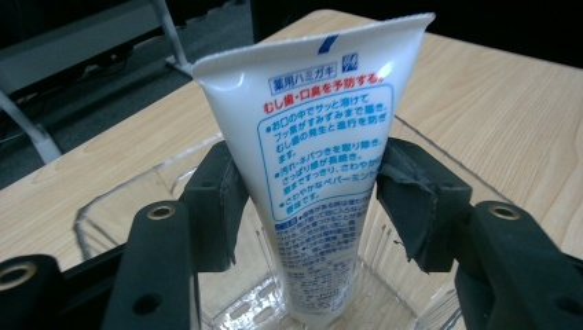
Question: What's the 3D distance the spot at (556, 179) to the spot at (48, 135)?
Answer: approx. 167.3 cm

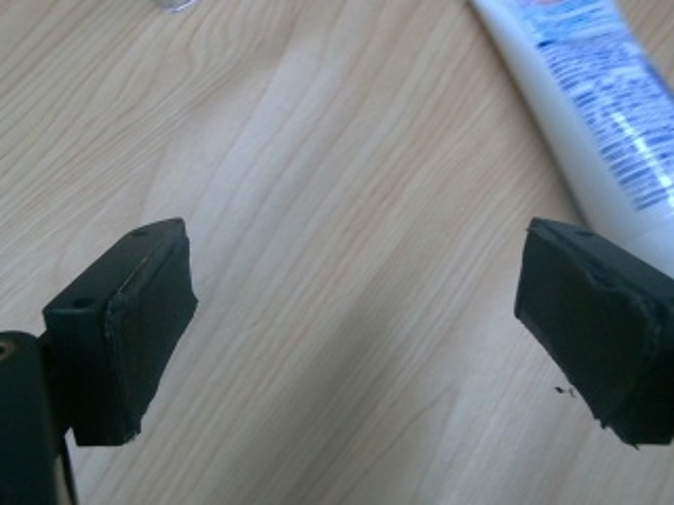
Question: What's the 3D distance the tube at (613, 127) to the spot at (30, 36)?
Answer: approx. 22.5 cm

